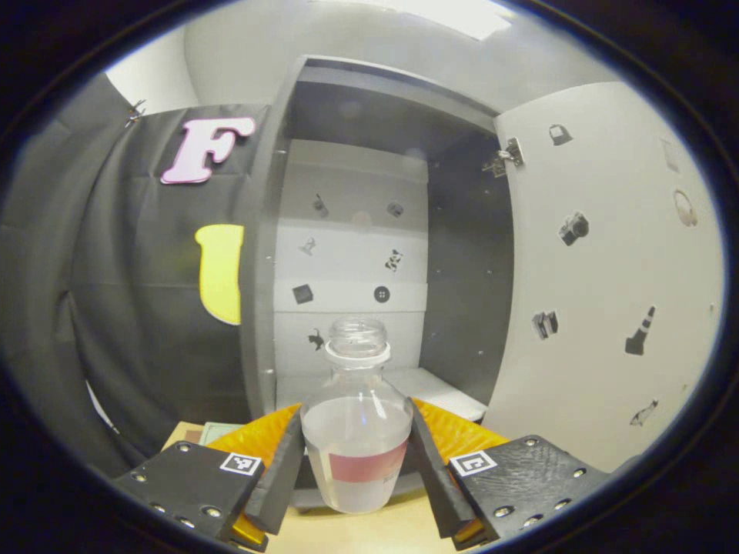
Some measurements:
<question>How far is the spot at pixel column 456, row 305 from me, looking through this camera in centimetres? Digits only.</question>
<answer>48.3</answer>
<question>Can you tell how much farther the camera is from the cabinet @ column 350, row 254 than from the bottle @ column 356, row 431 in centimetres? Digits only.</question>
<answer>44.5</answer>
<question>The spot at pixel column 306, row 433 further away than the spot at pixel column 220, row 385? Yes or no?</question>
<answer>No.</answer>
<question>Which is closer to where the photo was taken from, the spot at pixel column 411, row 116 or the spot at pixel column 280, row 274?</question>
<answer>spot at pixel column 411, row 116</answer>
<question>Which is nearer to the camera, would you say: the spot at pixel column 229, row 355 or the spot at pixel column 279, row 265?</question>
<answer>spot at pixel column 279, row 265</answer>
